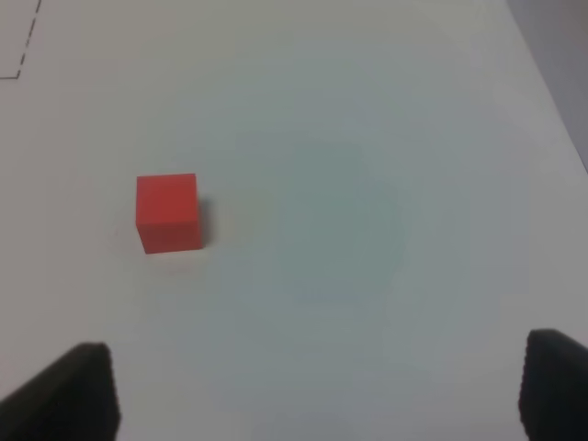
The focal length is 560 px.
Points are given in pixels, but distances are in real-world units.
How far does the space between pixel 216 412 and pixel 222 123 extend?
243 millimetres

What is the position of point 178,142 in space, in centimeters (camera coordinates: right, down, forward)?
(-9.6, -6.4, 46.1)

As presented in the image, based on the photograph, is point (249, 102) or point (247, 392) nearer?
point (247, 392)

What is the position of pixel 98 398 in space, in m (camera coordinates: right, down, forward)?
(-0.039, 0.035, 0.111)

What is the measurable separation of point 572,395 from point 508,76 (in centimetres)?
50.6

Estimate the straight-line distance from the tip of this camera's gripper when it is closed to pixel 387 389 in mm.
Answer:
253

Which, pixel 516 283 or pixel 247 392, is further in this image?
pixel 516 283

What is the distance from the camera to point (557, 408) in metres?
0.105

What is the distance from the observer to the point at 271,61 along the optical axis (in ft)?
1.742

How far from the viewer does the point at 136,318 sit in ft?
1.208

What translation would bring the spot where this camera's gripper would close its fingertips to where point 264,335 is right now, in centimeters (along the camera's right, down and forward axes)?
(-2.3, 4.6, 24.8)

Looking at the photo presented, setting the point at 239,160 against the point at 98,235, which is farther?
the point at 239,160

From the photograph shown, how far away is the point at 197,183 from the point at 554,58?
1.204 ft

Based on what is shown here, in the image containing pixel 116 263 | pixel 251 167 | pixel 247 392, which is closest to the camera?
pixel 247 392

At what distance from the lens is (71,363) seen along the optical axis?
0.106 m

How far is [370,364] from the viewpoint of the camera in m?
0.363

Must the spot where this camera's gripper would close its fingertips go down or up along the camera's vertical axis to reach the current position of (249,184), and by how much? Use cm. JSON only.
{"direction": "up", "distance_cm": 5.9}

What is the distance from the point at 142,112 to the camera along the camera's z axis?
0.477m

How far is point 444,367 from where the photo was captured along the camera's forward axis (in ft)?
1.202

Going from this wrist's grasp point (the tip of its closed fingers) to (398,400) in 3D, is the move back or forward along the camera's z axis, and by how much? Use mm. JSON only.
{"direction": "forward", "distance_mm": 231}

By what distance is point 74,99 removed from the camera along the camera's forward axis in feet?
1.573

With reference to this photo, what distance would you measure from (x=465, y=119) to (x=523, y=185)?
81 millimetres

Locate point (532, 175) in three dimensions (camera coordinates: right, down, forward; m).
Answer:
(0.198, -0.039, 0.474)

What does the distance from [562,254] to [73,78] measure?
16.91 inches

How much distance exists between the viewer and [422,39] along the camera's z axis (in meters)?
0.571

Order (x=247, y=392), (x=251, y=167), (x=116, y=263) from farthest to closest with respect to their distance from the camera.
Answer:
(x=251, y=167) > (x=116, y=263) > (x=247, y=392)

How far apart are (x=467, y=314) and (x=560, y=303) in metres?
0.071
